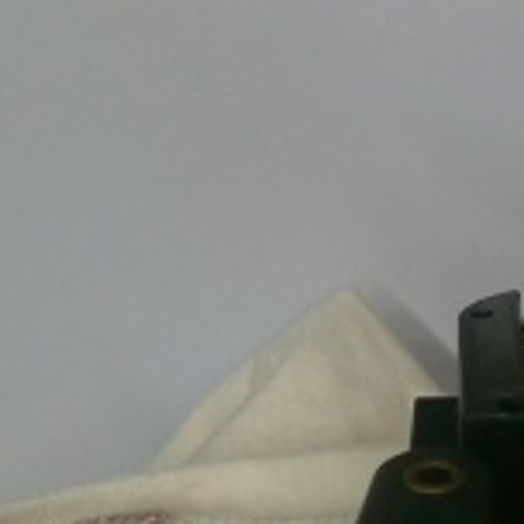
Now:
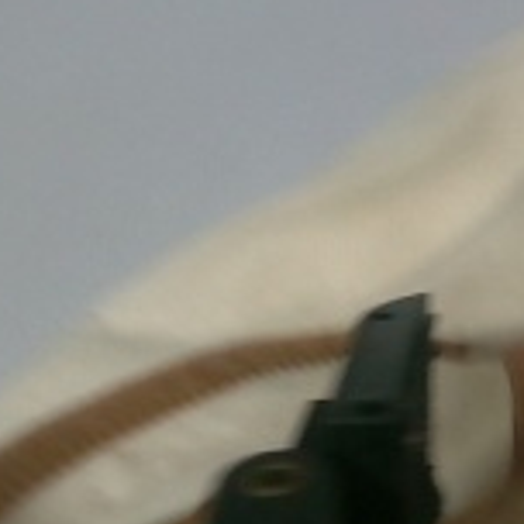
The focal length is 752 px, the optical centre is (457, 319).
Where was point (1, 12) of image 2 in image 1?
out of view
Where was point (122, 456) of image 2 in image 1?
out of view
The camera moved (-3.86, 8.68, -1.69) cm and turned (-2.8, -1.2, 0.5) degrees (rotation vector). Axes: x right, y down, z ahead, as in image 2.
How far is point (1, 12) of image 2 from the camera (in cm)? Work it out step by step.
Match in image 1: out of view, so can't triangulate
Depth by eye: about 22.5 cm
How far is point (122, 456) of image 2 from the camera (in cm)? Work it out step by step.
Match in image 1: out of view, so can't triangulate
Depth by eye: about 13.1 cm
